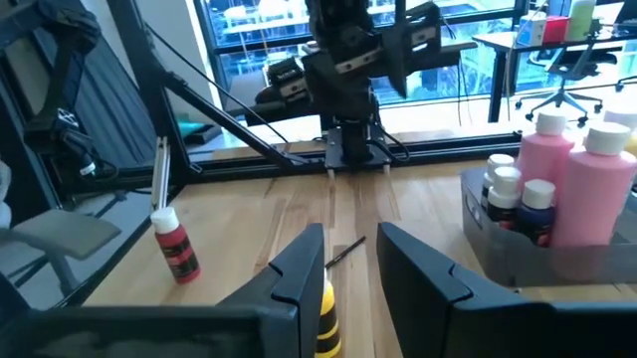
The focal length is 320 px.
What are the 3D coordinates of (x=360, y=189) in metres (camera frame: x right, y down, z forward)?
(0.063, 0.018, 0.572)

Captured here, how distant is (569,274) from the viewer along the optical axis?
0.330m

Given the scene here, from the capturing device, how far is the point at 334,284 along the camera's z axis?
383mm

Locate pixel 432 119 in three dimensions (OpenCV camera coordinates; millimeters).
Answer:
(977, -543, 2937)

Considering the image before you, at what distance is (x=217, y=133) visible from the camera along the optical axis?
131.63 inches

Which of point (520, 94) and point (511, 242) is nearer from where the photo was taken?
point (511, 242)

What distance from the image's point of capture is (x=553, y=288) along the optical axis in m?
0.338

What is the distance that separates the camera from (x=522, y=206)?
1.123 ft

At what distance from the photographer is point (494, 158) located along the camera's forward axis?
1.287 ft

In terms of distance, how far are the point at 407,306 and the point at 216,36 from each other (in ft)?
12.772

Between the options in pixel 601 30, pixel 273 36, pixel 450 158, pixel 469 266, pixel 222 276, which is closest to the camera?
pixel 469 266

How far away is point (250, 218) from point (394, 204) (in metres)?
0.236

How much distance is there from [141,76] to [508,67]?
2246mm

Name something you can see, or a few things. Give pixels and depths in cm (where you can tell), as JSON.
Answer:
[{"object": "yellow striped bottle", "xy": [324, 323]}, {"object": "grey tray", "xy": [518, 261], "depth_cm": 32.6}]

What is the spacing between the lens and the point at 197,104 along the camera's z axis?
59.0 centimetres

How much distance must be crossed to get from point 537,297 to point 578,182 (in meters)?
0.126

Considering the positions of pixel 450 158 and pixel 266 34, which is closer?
pixel 450 158

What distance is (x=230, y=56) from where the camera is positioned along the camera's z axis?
351.3 cm
